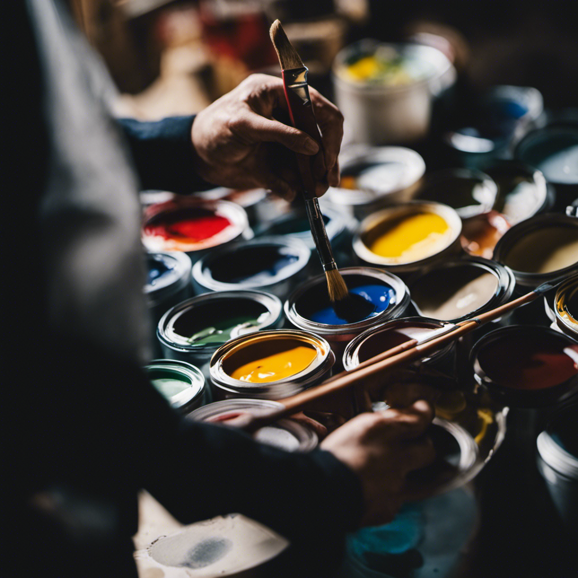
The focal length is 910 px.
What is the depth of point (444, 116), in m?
0.92
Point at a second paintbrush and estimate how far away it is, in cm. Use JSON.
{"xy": [305, 161], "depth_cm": 61.4}
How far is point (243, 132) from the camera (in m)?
0.64
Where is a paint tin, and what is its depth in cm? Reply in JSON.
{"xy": [268, 433], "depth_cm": 55.5}
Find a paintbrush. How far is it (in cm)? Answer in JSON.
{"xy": [385, 363], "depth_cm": 53.5}
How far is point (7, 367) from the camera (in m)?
0.44
